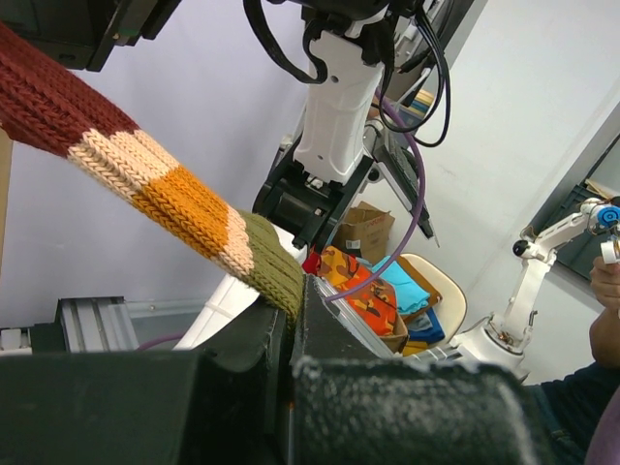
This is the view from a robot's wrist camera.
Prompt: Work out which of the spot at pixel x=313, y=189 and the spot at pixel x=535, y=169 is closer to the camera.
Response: the spot at pixel x=313, y=189

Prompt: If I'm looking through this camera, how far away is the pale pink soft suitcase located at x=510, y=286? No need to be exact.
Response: not in view

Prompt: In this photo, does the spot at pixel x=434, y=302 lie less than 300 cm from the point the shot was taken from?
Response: yes

